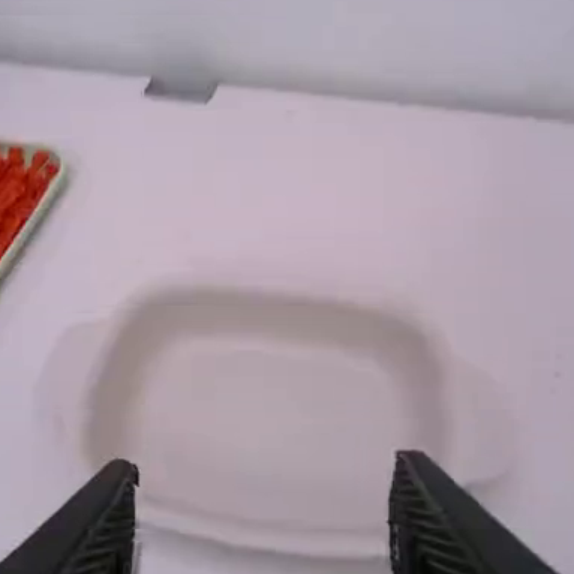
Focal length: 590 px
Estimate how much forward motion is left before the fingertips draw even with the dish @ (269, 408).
Moving straight along its axis, the tool tip reaches the level of the dish @ (269, 408) after 19.8 cm.
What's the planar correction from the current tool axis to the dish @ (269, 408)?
The sideways and vertical offset from the gripper's axis to the dish @ (269, 408) is 0.1 cm to the right and 14.4 cm down.
